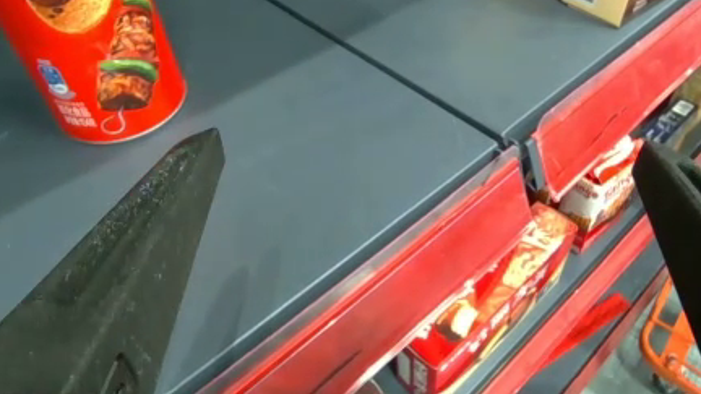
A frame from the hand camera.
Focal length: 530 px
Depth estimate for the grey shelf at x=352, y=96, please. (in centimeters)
28.3
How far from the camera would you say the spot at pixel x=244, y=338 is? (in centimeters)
19.7
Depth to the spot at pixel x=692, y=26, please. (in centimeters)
33.3
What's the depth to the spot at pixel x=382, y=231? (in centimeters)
22.4
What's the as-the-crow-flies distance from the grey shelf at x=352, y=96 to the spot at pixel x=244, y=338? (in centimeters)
14.1
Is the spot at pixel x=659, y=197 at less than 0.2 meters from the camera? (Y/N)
Y.
